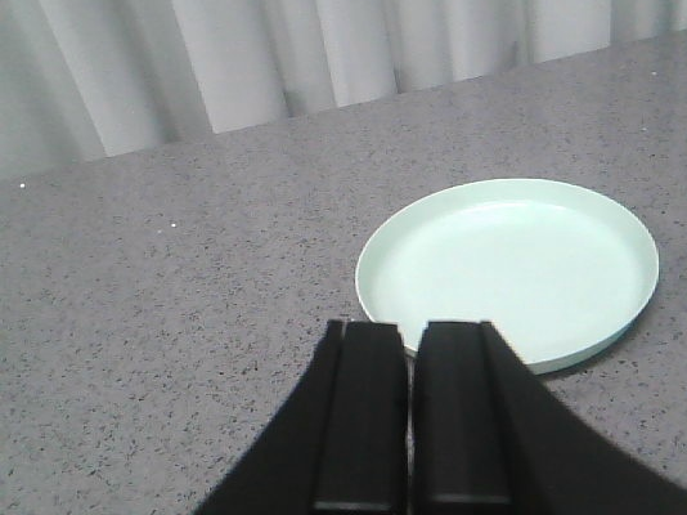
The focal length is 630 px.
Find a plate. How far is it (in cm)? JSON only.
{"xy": [544, 259], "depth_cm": 40.9}
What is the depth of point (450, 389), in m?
0.10
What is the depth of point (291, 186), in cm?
55.6
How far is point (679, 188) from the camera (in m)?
0.46
